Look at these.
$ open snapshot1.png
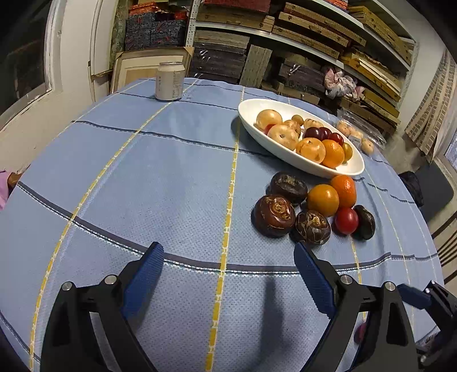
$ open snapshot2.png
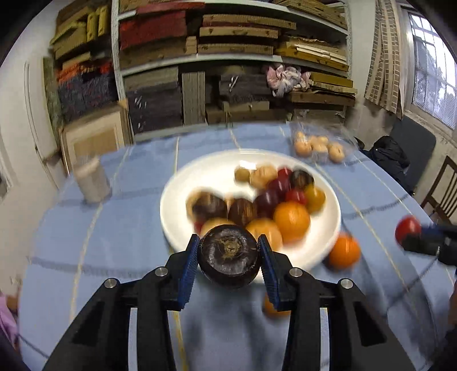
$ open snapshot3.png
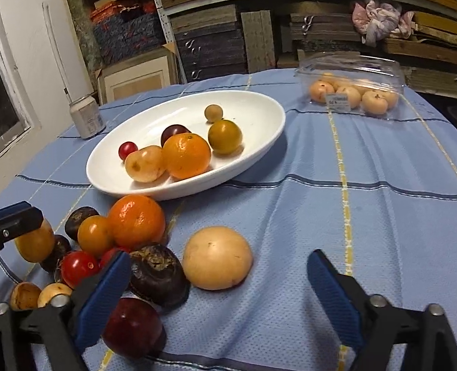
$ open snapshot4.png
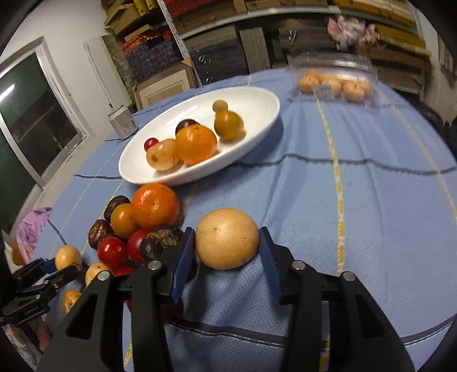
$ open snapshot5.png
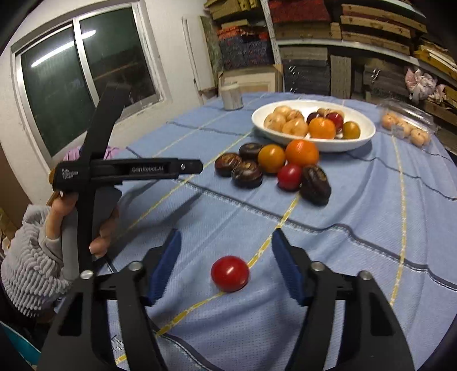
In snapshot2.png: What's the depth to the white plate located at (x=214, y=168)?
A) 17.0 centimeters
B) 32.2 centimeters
B)
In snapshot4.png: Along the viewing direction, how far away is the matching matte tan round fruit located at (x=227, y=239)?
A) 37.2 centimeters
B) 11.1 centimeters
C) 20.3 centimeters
B)
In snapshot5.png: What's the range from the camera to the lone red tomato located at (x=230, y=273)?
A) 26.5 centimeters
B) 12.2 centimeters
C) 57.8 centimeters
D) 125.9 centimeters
B)
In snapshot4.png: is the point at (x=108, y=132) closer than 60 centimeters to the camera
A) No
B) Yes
A)
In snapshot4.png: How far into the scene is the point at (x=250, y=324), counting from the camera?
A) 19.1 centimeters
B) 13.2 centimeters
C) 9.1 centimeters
C)
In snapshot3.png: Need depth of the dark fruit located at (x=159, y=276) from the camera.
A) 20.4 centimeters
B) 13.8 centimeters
B)
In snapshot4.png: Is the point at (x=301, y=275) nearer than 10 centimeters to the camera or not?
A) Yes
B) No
A)
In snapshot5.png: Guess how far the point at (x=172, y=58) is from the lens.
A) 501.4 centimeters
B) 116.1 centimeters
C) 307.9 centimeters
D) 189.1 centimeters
B)
